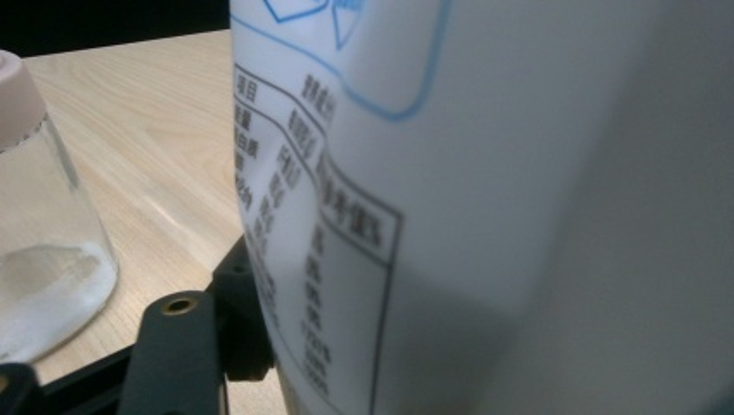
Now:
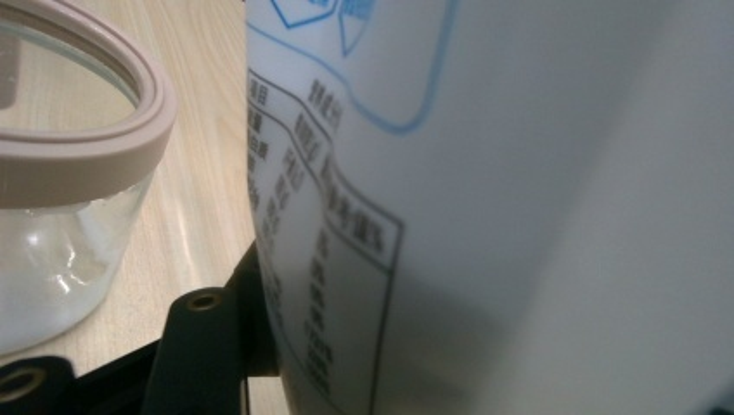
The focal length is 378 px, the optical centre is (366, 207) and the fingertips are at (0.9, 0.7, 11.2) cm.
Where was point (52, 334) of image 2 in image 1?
[71, 332]
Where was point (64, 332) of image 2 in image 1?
[82, 329]
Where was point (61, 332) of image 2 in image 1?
[78, 329]
